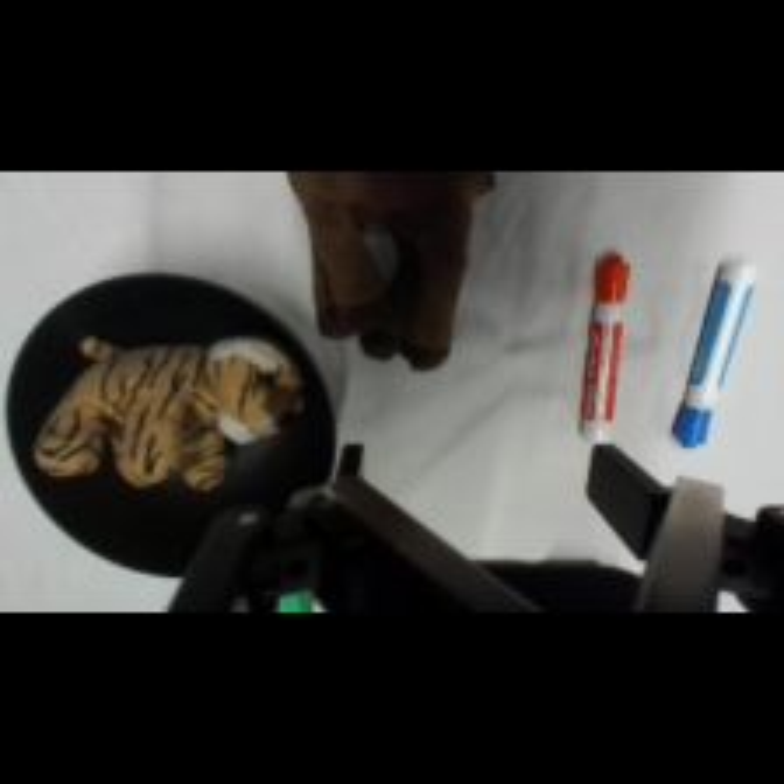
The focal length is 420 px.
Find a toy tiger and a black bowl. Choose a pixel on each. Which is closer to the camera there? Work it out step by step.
Toy tiger: at (166, 411), depth ≈ 22.3 cm
Black bowl: at (159, 530), depth ≈ 26.9 cm
Depths: 22.3 < 26.9
Answer: toy tiger
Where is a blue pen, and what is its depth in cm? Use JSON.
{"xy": [733, 288], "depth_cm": 27.8}
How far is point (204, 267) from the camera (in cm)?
26.7
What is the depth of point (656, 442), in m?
0.31
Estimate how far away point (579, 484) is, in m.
0.32
